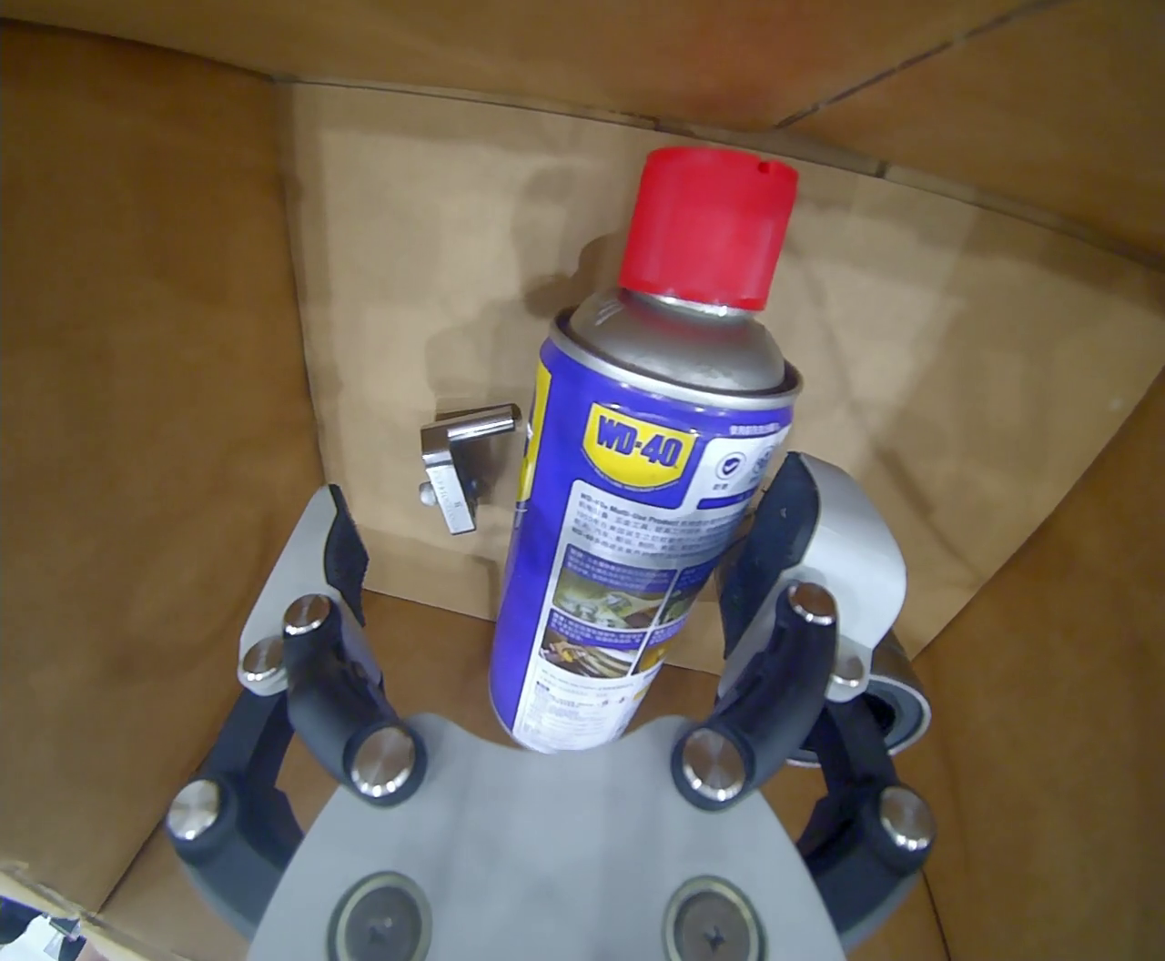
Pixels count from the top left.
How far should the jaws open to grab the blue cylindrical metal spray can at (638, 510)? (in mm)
It's about 56 mm across.
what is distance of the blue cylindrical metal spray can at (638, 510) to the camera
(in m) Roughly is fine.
The blue cylindrical metal spray can at (638, 510) sits about 0.10 m away.
